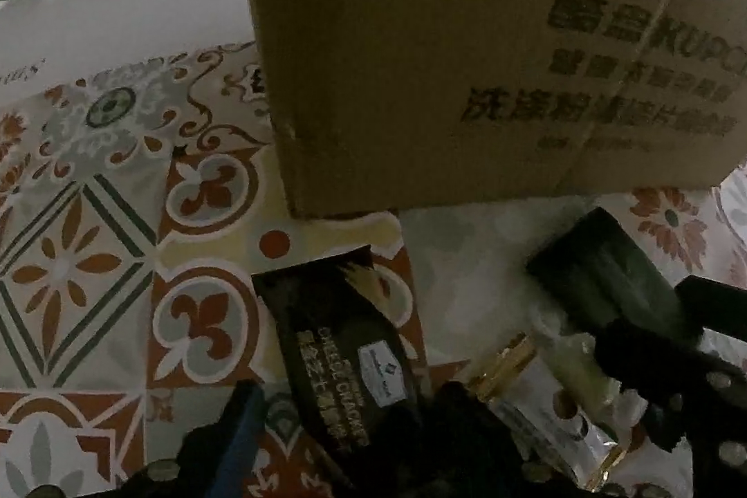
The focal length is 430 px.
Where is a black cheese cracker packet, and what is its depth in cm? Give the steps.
Location: (351, 380)
Endpoints: (301, 419), (414, 381)
Span in pixels = √((414 - 301)² + (419 - 381)²) = 119 px
Physical span ≈ 3.4 cm
Distance from the camera = focal length × physical span / span in pixels = 430 × 3.4 / 119 = 12.3 cm
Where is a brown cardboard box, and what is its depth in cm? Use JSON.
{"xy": [493, 5], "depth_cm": 7.6}
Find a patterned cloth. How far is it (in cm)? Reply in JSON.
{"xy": [28, 302], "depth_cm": 13.8}
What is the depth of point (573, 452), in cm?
10.8
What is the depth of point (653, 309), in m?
0.128
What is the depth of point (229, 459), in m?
0.085
